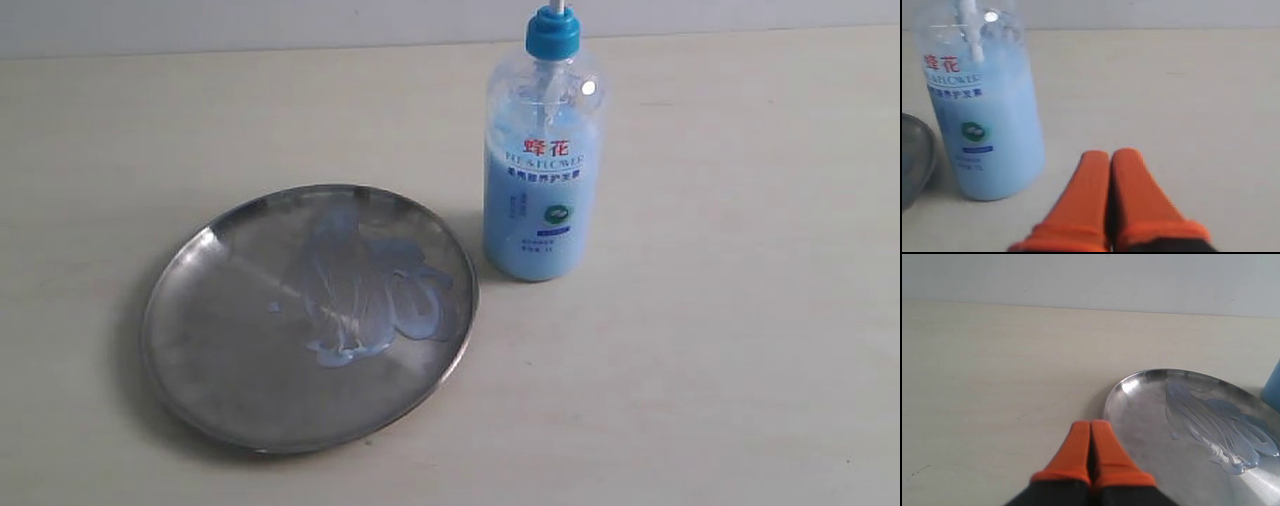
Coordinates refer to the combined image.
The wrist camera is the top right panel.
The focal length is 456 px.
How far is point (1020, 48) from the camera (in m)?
0.38
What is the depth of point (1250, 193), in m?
0.39
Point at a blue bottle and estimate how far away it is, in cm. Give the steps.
Position in the image: (980, 123)
Endpoints: (921, 54), (1024, 29)
Span in the image = √((1024 − 921)² + (54 − 29)²) = 106 px
Real span ≈ 8.2 cm
Depth = focal length × real span / span in the image = 456 × 8.2 / 106 = 35.3 cm
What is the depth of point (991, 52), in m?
0.35
